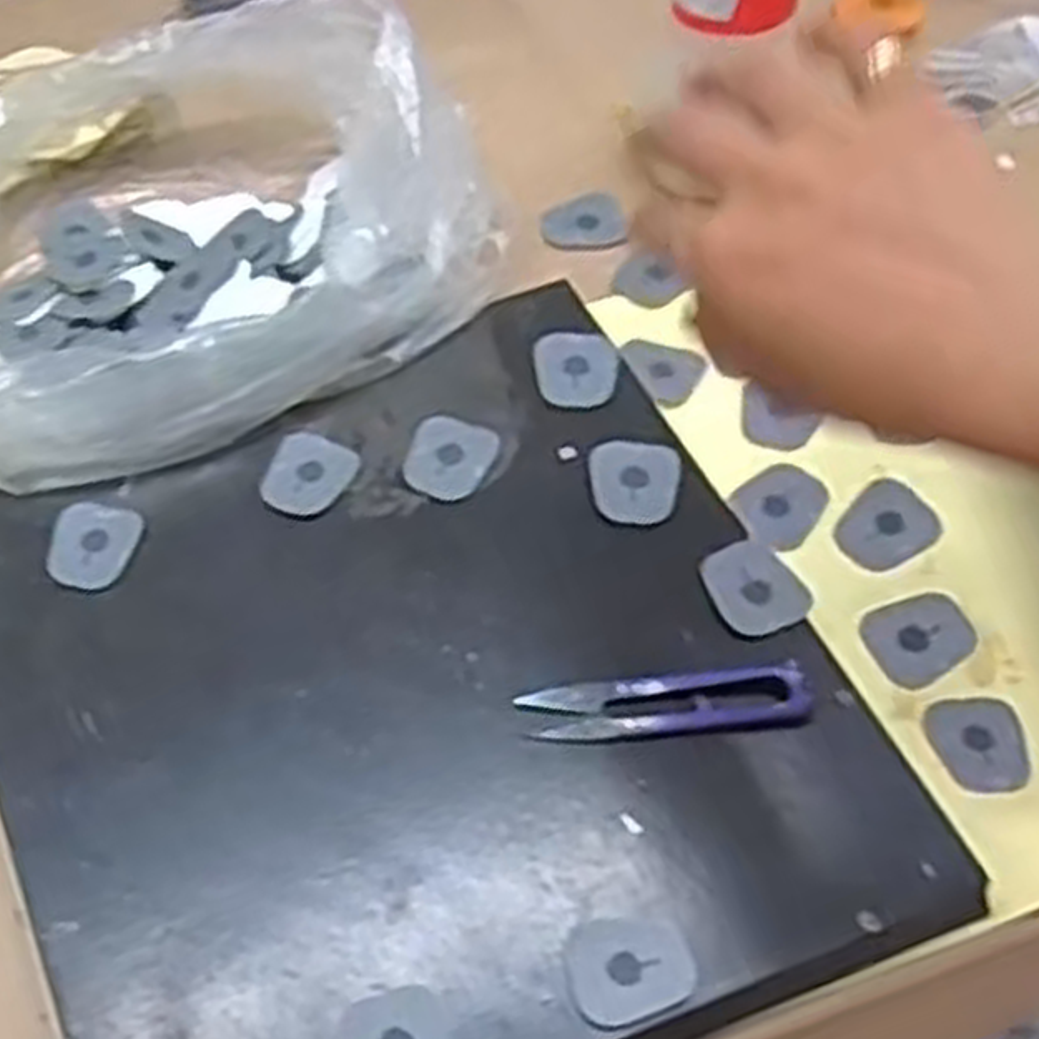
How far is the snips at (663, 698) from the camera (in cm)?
46.9
